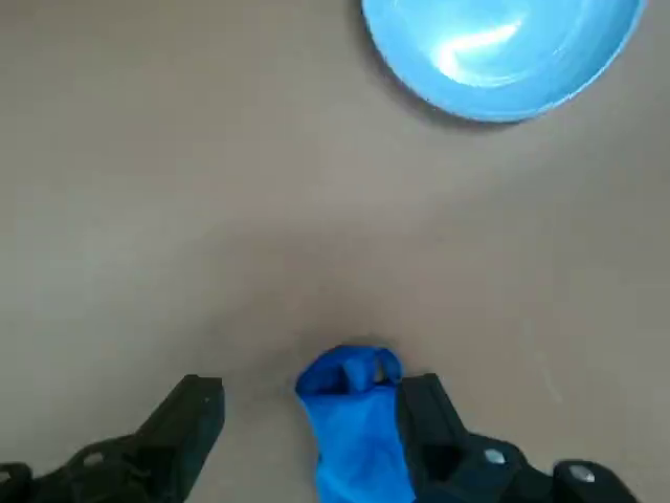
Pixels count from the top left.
### Give a pixel on the blue cloth, and its distance along the optical axis in millimetres.
x=354, y=423, 299 mm

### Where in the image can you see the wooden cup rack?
I don't see a wooden cup rack.

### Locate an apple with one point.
No apple in view, so I can't say.

### From where this photo was taken, how far away is the surface at x=469, y=31?
297 mm.

